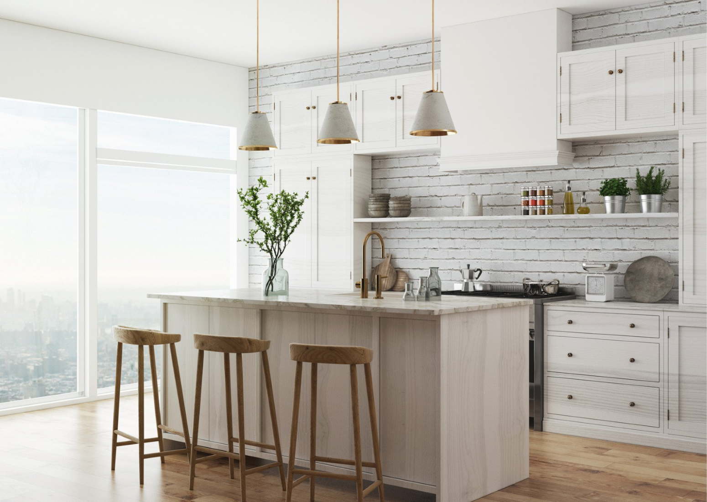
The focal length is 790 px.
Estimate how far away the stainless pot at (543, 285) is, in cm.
563.7
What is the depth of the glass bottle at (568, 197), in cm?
551.6
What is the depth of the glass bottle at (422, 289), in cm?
396.7
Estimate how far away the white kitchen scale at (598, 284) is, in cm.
525.8
